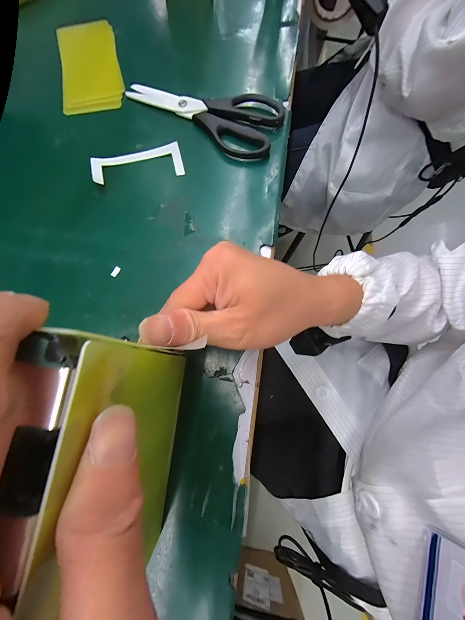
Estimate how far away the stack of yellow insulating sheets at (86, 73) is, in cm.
28.3
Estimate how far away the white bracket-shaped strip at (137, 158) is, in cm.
24.9
